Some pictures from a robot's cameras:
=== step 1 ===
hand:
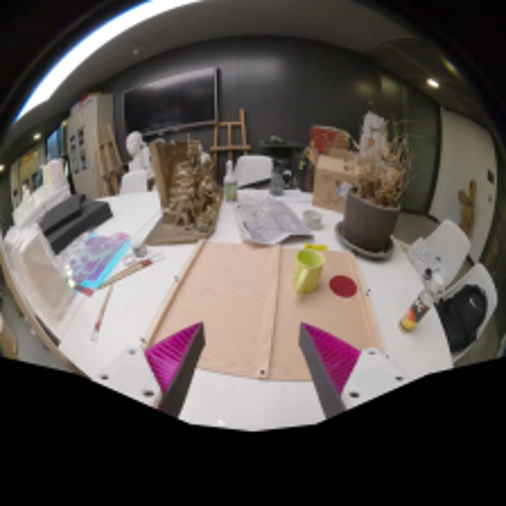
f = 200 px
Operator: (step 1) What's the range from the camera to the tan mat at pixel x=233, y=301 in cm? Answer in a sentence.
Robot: The tan mat at pixel x=233, y=301 sits 50.7 centimetres from the camera.
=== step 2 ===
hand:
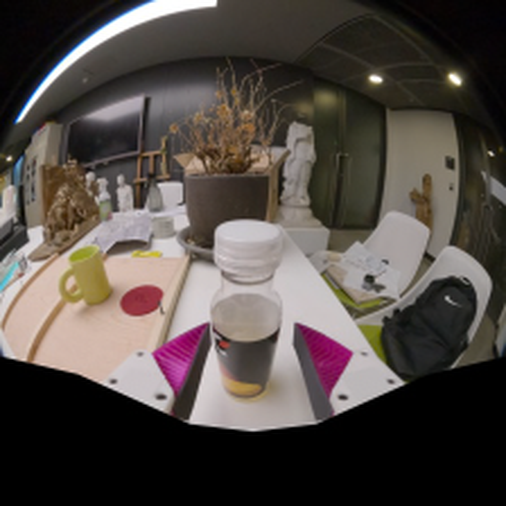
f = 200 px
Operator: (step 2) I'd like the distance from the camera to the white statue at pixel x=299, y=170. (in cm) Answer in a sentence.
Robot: The camera sees the white statue at pixel x=299, y=170 at a depth of 206.7 centimetres.
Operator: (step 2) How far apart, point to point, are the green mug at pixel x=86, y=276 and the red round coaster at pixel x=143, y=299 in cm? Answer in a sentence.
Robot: The estimated distance from the red round coaster at pixel x=143, y=299 to the green mug at pixel x=86, y=276 is 12.3 centimetres.
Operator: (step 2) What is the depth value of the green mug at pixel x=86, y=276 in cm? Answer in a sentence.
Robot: The range from the camera to the green mug at pixel x=86, y=276 is 25.6 centimetres.
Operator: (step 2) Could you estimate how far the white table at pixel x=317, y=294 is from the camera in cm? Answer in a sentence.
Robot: The distance from the camera to the white table at pixel x=317, y=294 comes out to 36.8 centimetres.
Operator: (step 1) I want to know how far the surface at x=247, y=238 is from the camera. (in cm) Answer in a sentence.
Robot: Looking through the camera, the surface at x=247, y=238 is about 70.4 centimetres away.
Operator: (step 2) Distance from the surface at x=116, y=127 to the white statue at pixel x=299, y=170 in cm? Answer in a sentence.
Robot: The direct distance between the white statue at pixel x=299, y=170 and the surface at x=116, y=127 works out to 249.1 centimetres.
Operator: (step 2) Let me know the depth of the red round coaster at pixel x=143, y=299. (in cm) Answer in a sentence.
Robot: In camera coordinates, the red round coaster at pixel x=143, y=299 has a depth of 31.5 centimetres.
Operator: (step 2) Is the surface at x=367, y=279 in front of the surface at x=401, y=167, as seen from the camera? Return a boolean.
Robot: true
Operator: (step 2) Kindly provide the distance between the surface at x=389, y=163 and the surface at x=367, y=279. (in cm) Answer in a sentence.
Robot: The distance from the surface at x=389, y=163 to the surface at x=367, y=279 is 346.2 centimetres.
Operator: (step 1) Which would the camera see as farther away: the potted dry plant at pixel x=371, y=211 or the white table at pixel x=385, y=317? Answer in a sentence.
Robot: Ranking the potted dry plant at pixel x=371, y=211 and the white table at pixel x=385, y=317 by depth, the farther comes out as the potted dry plant.
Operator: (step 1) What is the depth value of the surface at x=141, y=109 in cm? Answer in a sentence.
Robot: The depth at the surface at x=141, y=109 is 187.2 centimetres.
